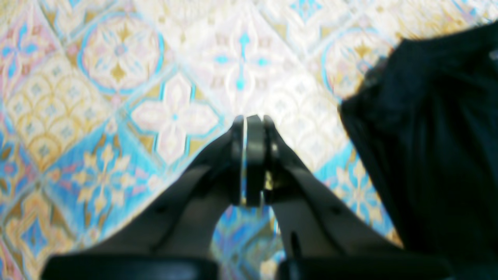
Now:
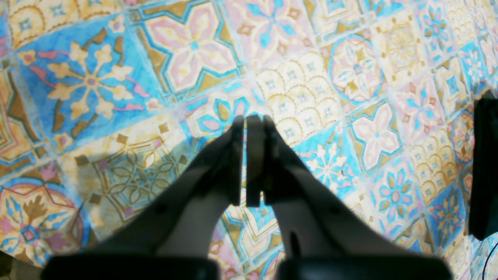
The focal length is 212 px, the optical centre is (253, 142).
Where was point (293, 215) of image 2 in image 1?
on the gripper
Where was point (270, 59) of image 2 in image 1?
[252, 99]
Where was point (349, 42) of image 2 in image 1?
[341, 41]
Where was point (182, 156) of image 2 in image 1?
hidden
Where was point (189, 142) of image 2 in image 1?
hidden
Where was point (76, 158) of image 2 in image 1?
hidden
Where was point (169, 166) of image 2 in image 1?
hidden
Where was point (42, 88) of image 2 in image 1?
[75, 194]
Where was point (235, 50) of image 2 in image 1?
[214, 105]
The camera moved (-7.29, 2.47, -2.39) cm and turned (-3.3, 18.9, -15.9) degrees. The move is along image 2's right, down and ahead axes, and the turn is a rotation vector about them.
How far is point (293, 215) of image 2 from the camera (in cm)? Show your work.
Same point in image 1: it moves with the camera, so can't triangulate
Depth ~ 7.8 cm
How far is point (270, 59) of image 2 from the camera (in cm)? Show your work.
Same point in image 1: (252, 99)
Lens distortion: small
Without the rotation = (252, 99) rotated by (3.3, -18.9, 15.9) degrees = (195, 75)
Parallax in x = 195 - 270 = -75 px
Pixels from centre = 195 - 253 = -58 px
Depth = (focal length * move right - pixels from centre * move ahead) / parallax = (212 * (-7.29) - (-58) * (-2.39)) / (-75) = (-1545.48 - 138.62) / (-75) = -1684.1 / (-75) = 22.5 cm
